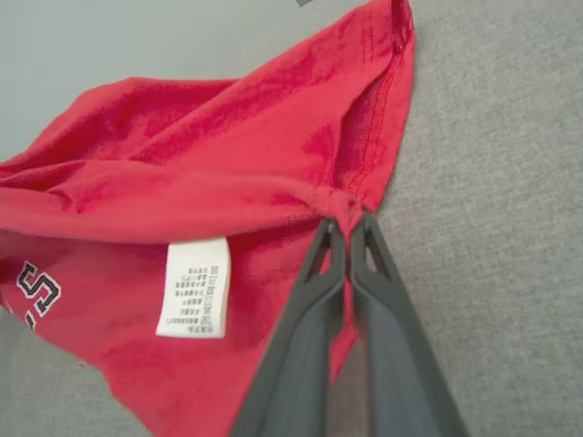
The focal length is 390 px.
Query: Tell me: the point at (573, 303) or the garment at pixel (208, 149), which is nearer the camera?
Result: The point at (573, 303).
Query: Which is closer to the camera if you compare the point at (87, 34) and the point at (549, 200)?
Result: The point at (549, 200).
Query: how far between the point at (573, 303) and the garment at pixel (208, 149)
Result: 0.211 m.
Query: camera to the point at (274, 166) distance pls
Result: 0.207 m.
Query: How far back from the lens is the point at (128, 223)?
Result: 0.197 m.
